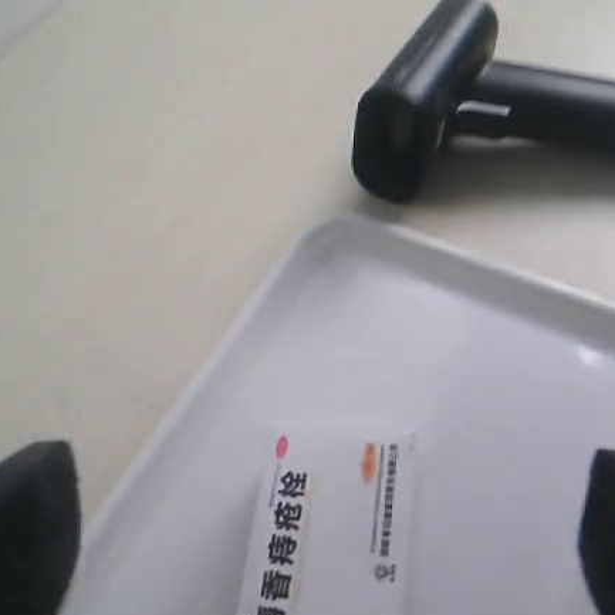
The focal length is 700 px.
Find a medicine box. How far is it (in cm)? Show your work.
Pixel: (328, 556)
Edge pixels: (249, 548), (406, 558)
Size in pixels = √((406 − 249)² + (558 − 548)²) = 157 px
Real size ≈ 5.4 cm
Depth = focal length × real size ÷ size in pixels = 700 × 5.4 ÷ 157 = 24.1 cm
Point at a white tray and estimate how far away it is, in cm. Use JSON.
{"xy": [506, 385], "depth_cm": 31.2}
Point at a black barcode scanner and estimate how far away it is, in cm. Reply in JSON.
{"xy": [449, 93], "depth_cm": 33.1}
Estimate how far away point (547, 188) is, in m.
0.373
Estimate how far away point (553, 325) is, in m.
0.325
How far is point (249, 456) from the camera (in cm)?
30.7
